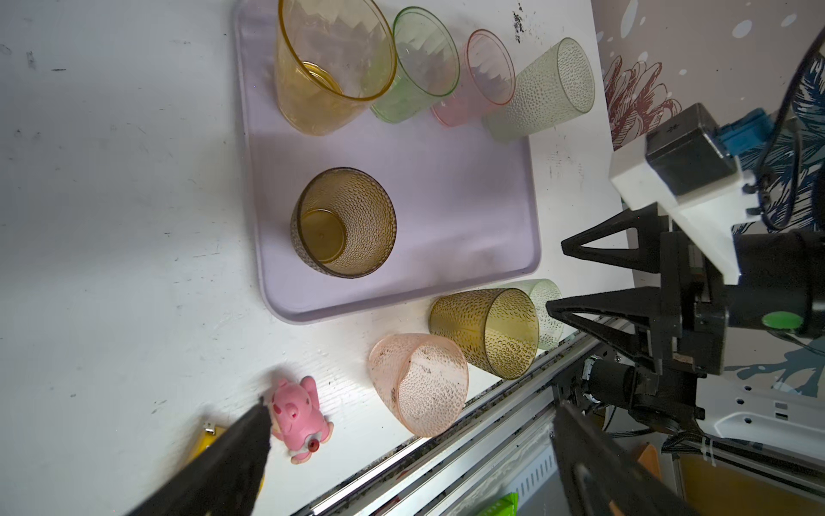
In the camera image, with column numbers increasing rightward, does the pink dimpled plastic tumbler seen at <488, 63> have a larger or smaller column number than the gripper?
larger
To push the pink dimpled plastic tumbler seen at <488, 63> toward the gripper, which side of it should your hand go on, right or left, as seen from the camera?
right
